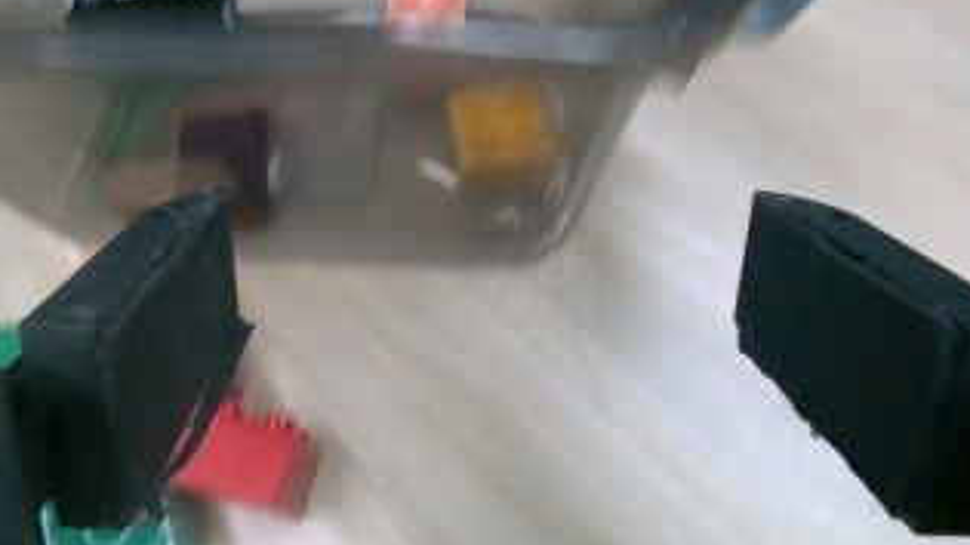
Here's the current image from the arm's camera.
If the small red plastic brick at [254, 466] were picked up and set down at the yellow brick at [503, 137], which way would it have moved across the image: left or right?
right
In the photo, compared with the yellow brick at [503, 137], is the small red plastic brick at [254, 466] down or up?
down
